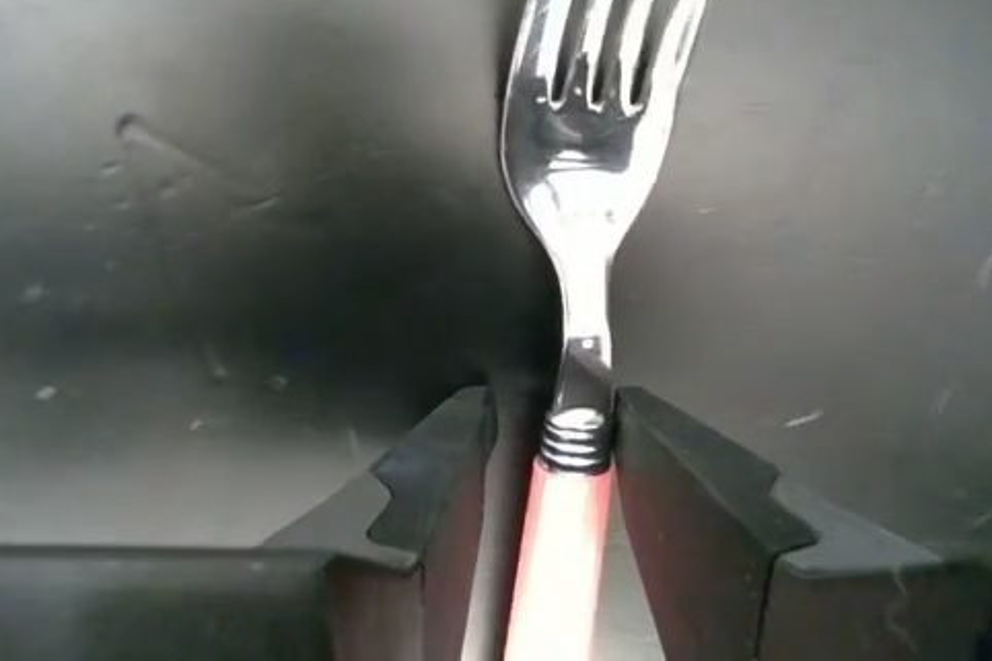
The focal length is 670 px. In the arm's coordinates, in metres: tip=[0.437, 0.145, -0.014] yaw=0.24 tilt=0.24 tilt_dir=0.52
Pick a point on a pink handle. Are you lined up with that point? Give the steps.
Pink handle: at (567, 519)
Where the gripper would land: (544, 413)
Error right in the picture: about -0.002 m
Error up in the picture: about -0.008 m
Picture right, in the arm's axes = (cos(yaw), sin(yaw)) = (cos(0.24), sin(0.24)) = (0.971, 0.238)
Picture up, in the arm's axes = (-sin(yaw), cos(yaw)) = (-0.238, 0.971)
Move = error right * picture right + error up * picture up = -0.002 * (0.971, 0.238) + (-0.008) * (-0.238, 0.971) = (0.000, -0.008) m
Target = tip + move = (0.437, 0.145) + (0.000, -0.008) = (0.437, 0.137) m
Distance to move = sqrt(0.000^2 + (-0.008)^2) = 0.008 m
Lined up (within 0.02 m)? 0.008 < 0.02, so yes
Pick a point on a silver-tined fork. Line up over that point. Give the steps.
Silver-tined fork: at (585, 126)
Where the gripper would land: (544, 413)
Error right in the picture: about 0.000 m
Error up in the picture: about 0.046 m
Picture right, in the arm's axes = (cos(yaw), sin(yaw)) = (cos(0.24), sin(0.24)) = (0.971, 0.238)
Picture up, in the arm's axes = (-sin(yaw), cos(yaw)) = (-0.238, 0.971)
Move = error right * picture right + error up * picture up = 0.000 * (0.971, 0.238) + 0.046 * (-0.238, 0.971) = (-0.011, 0.045) m
Target = tip + move = (0.437, 0.145) + (-0.011, 0.045) = (0.426, 0.190) m
Distance to move = sqrt((-0.011)^2 + 0.045^2) = 0.046 m
Lined up before moving (within 0.02 m)? 0.046 >= 0.02, so no
